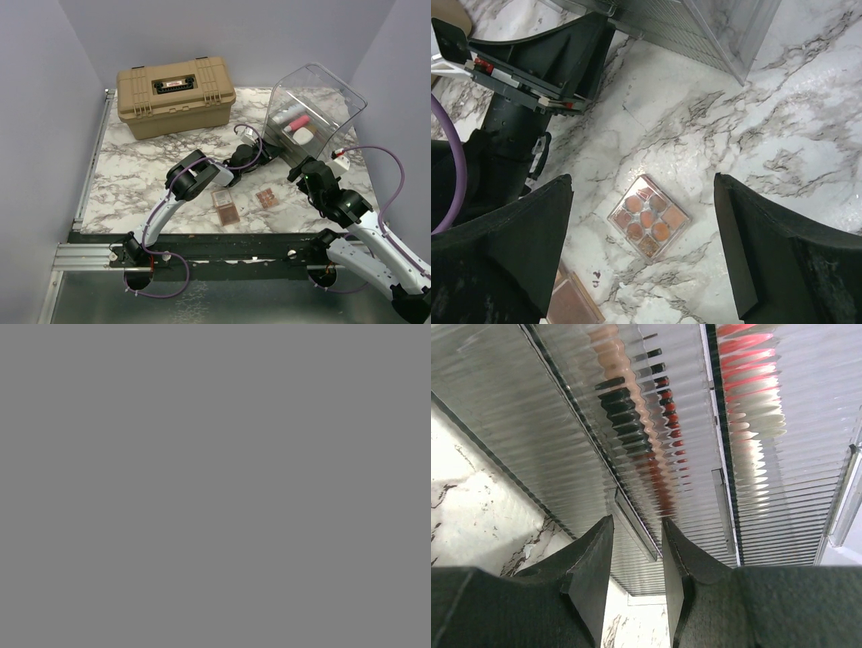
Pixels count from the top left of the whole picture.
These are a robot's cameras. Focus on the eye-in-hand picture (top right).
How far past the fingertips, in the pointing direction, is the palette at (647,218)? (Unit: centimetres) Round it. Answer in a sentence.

In the gripper's forward direction, the gap from the tips to the palette at (647,218) measures 6 cm.

